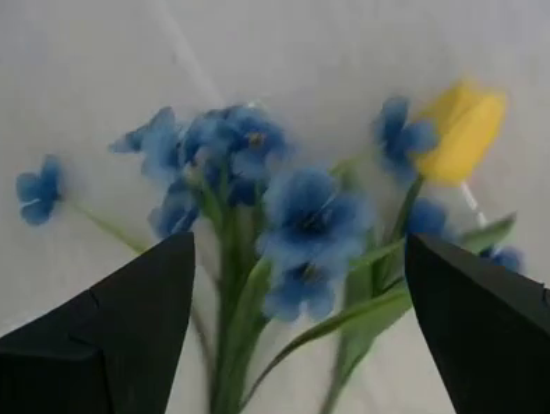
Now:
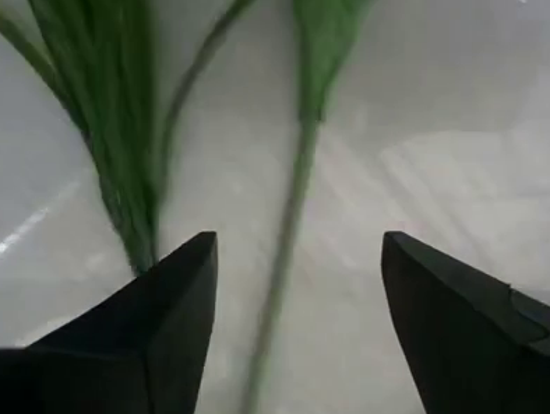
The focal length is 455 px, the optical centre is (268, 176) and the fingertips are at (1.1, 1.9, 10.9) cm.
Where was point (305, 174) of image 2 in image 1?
[332, 406]
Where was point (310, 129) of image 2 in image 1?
[337, 388]
